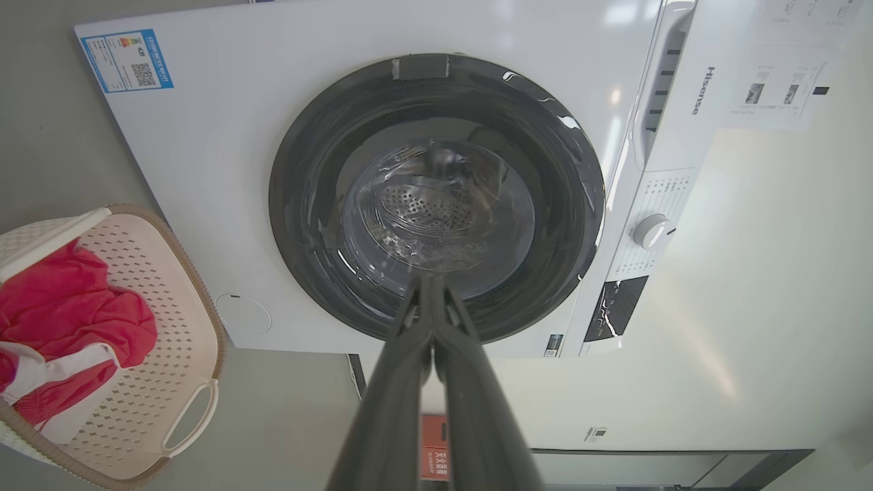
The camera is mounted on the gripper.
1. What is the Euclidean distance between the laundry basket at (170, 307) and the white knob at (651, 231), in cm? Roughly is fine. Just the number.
78
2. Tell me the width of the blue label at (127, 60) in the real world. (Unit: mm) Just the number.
74
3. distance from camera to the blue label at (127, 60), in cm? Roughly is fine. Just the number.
44
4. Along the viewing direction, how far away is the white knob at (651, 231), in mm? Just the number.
558
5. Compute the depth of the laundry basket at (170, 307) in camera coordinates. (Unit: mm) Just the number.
496
